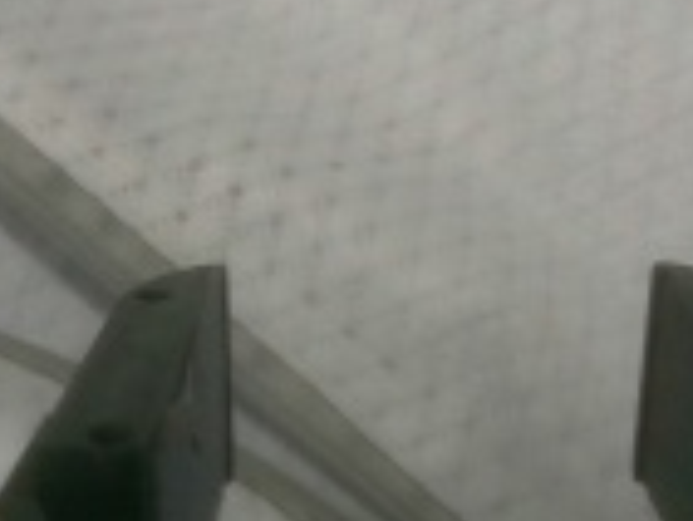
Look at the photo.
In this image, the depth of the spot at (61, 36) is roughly 161 millimeters.
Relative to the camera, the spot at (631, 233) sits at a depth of 144 millimeters.
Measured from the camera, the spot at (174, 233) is 152 millimeters away.
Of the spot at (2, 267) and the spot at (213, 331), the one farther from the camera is the spot at (2, 267).
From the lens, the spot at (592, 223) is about 145 millimeters away.
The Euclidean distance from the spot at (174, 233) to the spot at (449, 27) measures 49 millimeters.
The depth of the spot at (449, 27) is 154 millimeters.
